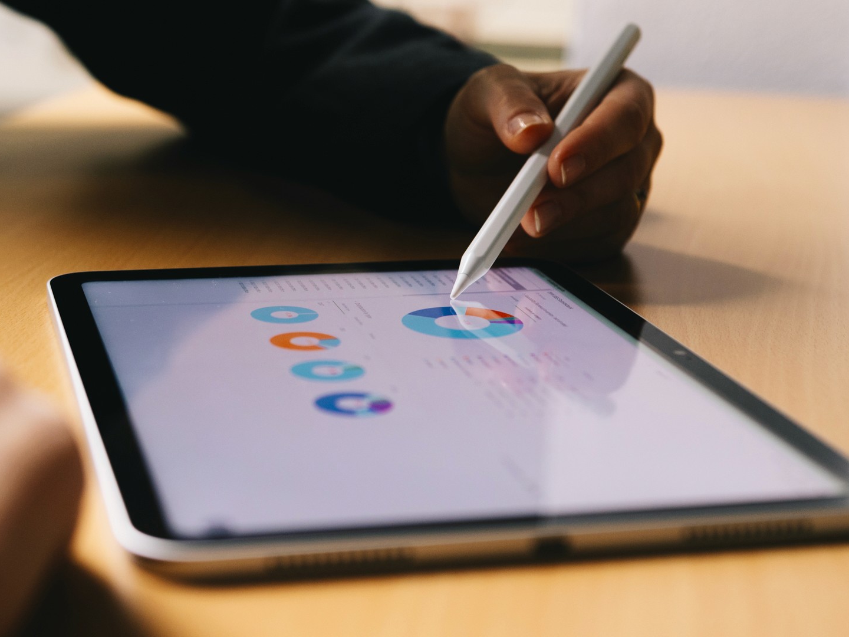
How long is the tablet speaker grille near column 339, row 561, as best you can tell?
around 34mm
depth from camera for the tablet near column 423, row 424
around 408mm
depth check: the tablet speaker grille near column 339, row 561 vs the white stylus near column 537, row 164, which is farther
the white stylus
